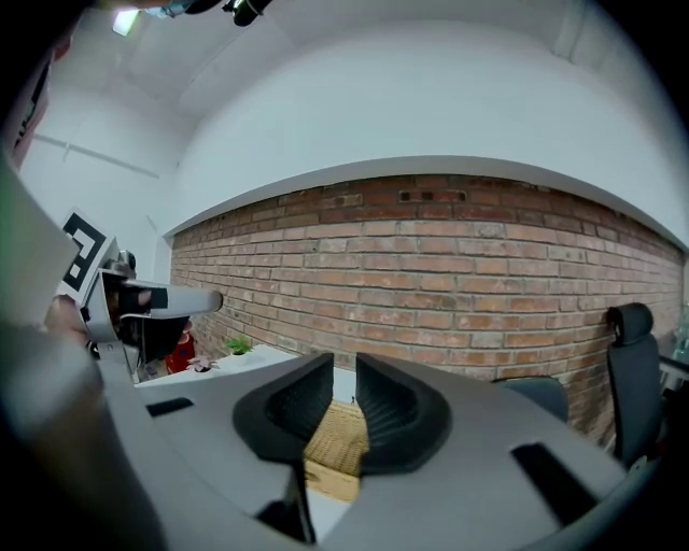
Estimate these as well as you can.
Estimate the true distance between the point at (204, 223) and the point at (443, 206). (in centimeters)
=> 150 cm
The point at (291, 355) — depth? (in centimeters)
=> 61 cm
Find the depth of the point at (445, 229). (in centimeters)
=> 46 cm
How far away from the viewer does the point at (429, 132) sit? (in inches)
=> 14 in
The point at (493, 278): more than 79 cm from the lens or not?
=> no
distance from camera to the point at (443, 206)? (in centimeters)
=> 46 cm
